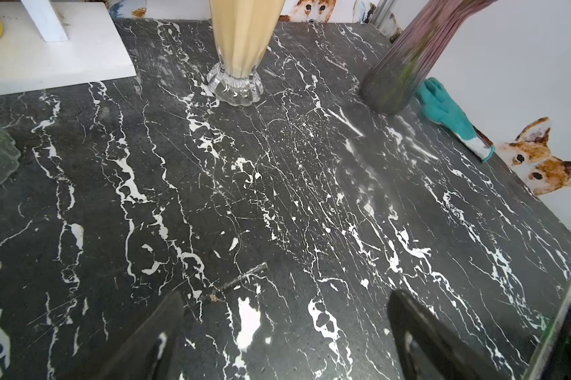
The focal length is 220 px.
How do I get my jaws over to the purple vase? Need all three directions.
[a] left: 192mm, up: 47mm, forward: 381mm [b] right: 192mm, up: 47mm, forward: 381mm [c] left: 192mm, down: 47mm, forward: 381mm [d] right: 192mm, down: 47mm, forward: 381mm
[b] right: 192mm, up: 47mm, forward: 381mm

